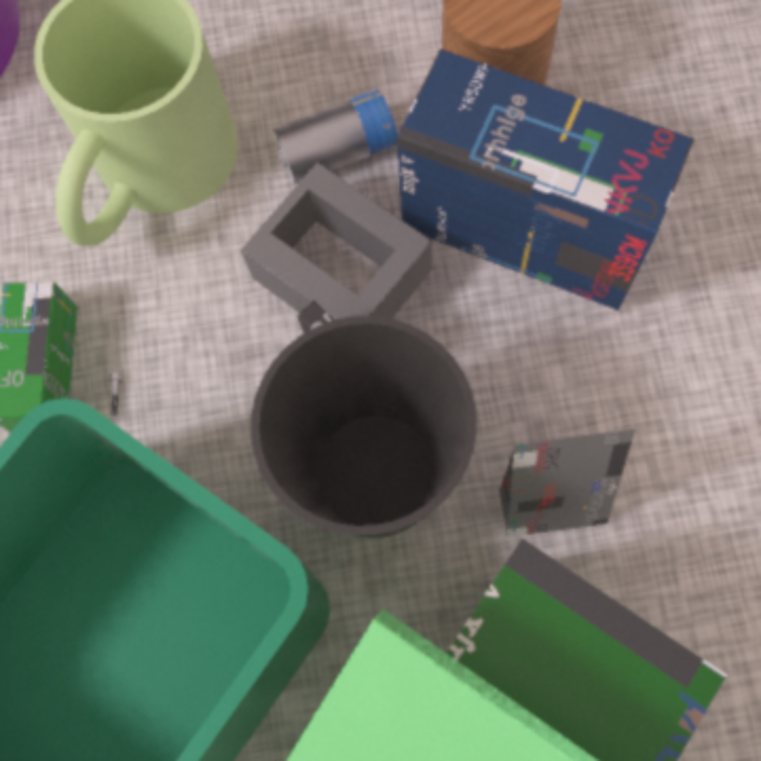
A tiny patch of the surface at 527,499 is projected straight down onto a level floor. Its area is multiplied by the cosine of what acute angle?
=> About 76 degrees
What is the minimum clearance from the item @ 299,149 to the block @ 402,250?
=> About 0.5 cm
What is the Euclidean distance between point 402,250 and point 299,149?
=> About 6.8 cm
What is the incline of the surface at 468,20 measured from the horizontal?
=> About 1 degree
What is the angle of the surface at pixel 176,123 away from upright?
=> About 0 degrees
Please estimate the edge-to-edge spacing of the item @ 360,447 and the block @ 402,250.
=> About 2.0 cm
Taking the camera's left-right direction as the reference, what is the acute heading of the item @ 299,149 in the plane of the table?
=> About 22 degrees
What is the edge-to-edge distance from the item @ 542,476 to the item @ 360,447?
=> About 1.4 cm
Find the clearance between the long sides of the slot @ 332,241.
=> About 2.5 cm
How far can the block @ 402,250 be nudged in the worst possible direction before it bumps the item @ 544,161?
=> About 0.8 cm
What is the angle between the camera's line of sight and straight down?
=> About 17 degrees
